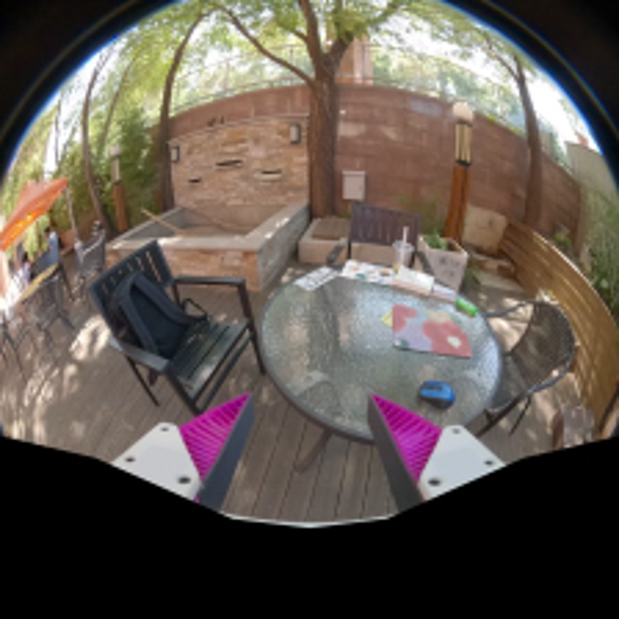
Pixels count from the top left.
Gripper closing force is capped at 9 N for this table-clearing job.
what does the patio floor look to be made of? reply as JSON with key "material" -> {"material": "wood planks"}
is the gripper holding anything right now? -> No, the jaws are open with nothing between them.
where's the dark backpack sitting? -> It's on the seat of the black chair to the left of the round table.
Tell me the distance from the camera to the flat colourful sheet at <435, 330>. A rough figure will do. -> 0.7 meters.
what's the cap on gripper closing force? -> 9 N
